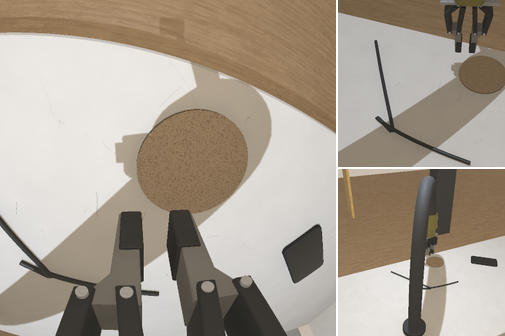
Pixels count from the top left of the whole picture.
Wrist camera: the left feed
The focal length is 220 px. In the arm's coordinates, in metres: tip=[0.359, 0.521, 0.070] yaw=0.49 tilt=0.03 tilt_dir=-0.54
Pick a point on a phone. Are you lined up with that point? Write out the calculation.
Phone: at (304, 254)
Going straight down, the gripper lands at: (145, 168)
Offset right in the picture ≈ 0.242 m
Offset up in the picture ≈ -0.146 m
Picture right, in the arm's axes = (cos(yaw), sin(yaw)) = (cos(0.49), sin(0.49)) = (0.882, 0.471)
Picture up, in the arm's axes = (-sin(yaw), cos(yaw)) = (-0.471, 0.882)
Move = offset right · picture right + offset up · picture up = 0.242 · (0.882, 0.471) + (-0.146) · (-0.471, 0.882) = (0.282, -0.015) m
Goal = tip + move = (0.359, 0.521) + (0.282, -0.015) = (0.641, 0.506) m
Distance to move = √(0.282² + (-0.015)²) = 0.282 m
Lined up (within 0.02 m)? 0.282 ≥ 0.02, so no
